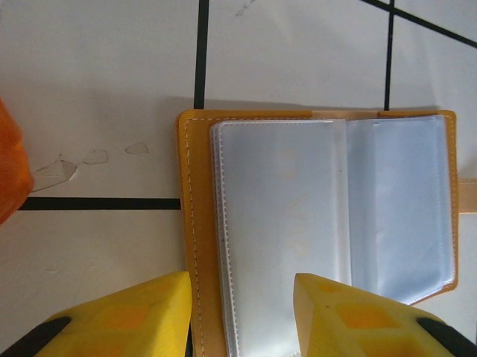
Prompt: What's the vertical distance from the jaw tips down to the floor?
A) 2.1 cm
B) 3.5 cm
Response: A)

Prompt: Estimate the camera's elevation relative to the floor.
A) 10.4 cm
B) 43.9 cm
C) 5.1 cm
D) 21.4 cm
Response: A)

